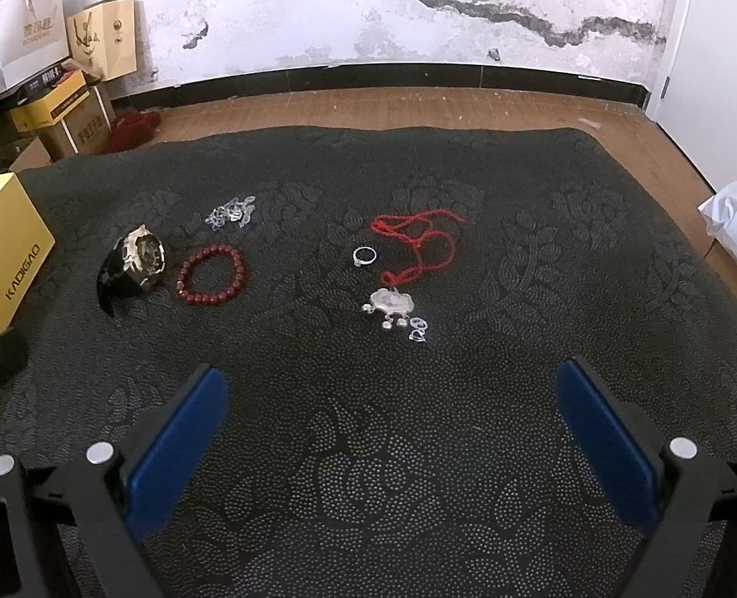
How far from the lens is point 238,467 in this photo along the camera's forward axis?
235 mm

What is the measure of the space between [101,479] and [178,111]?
5.992ft

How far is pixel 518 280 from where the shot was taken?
0.311m

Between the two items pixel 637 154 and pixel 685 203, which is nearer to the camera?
pixel 685 203

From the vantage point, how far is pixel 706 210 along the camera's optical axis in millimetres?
610

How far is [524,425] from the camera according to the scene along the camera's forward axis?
0.241 metres

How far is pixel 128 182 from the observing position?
1.409 feet

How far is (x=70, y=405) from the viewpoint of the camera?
25.7 cm

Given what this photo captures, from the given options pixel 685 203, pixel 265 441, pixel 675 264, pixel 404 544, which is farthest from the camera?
pixel 685 203

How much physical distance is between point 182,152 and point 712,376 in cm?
62.2

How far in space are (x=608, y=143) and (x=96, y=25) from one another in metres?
2.016

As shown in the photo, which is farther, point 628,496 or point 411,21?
point 411,21

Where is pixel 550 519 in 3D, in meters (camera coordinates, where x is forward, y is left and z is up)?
(0.200, -0.106, -0.138)

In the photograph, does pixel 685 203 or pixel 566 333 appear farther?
pixel 685 203

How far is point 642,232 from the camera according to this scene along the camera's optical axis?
0.334 meters

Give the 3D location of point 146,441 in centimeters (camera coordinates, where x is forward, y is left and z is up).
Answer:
(7.5, 4.9, -3.2)

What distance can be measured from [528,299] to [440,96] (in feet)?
4.407

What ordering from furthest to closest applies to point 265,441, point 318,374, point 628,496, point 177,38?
point 177,38 → point 318,374 → point 265,441 → point 628,496

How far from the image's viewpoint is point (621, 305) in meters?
0.286

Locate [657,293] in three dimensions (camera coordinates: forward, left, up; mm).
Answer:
(289, -254, -2)

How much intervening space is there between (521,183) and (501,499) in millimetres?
307

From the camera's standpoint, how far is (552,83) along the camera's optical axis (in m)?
1.363

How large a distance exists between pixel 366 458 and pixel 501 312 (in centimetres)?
14.6
